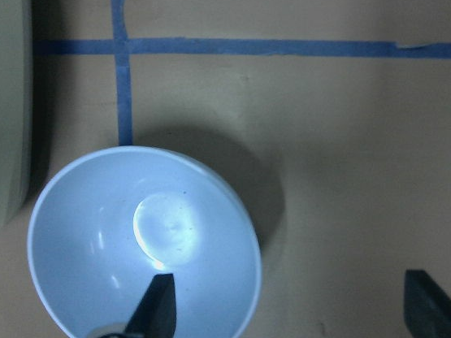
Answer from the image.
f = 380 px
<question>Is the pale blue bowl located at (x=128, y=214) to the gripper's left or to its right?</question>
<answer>left</answer>
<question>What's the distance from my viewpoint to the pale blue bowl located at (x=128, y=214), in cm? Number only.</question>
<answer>24.4</answer>
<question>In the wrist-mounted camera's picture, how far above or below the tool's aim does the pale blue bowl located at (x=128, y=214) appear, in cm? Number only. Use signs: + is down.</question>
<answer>-0.3</answer>
